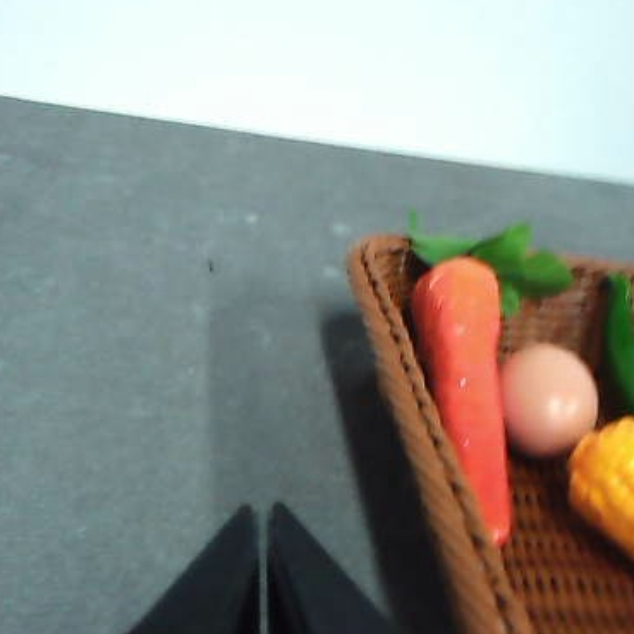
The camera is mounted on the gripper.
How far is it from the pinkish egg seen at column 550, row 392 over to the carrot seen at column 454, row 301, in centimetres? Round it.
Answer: About 6 cm
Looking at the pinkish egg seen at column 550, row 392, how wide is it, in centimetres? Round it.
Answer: About 4 cm
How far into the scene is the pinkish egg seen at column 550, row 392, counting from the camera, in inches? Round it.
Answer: About 13 in
